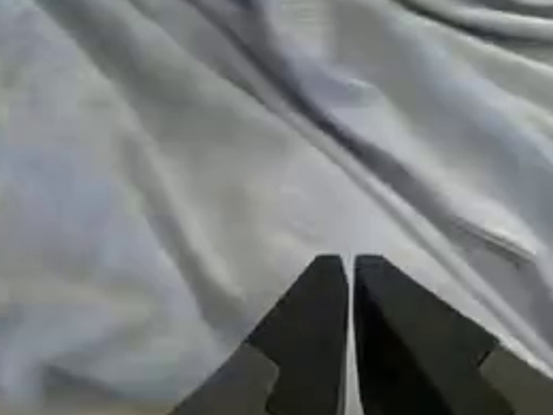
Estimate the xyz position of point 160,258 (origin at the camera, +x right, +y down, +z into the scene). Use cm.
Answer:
(-2.5, 1.1, 15.0)

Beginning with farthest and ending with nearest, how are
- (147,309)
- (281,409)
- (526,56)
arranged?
1. (526,56)
2. (147,309)
3. (281,409)

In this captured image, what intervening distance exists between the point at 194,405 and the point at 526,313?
0.13 meters

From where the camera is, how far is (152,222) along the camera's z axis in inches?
6.02

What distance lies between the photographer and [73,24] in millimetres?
166

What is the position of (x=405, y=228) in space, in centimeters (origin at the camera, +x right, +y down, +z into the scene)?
(3.2, 0.5, 17.0)

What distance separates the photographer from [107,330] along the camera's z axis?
142 millimetres

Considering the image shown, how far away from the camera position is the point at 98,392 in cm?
14.0

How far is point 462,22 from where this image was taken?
20.0 cm

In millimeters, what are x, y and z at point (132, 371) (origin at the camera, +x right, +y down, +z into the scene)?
(-29, 33, 141)

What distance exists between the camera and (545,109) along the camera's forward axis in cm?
20.0

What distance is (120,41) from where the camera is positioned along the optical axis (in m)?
0.17

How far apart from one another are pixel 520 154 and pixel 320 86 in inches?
2.29

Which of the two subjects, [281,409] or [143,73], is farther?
[143,73]

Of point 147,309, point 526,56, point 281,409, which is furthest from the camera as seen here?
point 526,56

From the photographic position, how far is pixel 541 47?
208mm

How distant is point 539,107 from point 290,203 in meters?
0.09

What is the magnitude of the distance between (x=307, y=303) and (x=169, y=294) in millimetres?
68

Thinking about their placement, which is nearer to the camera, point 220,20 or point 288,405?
point 288,405

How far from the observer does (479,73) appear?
0.641ft

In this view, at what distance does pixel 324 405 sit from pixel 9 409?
9.2 centimetres

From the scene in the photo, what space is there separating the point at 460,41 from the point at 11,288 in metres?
0.14
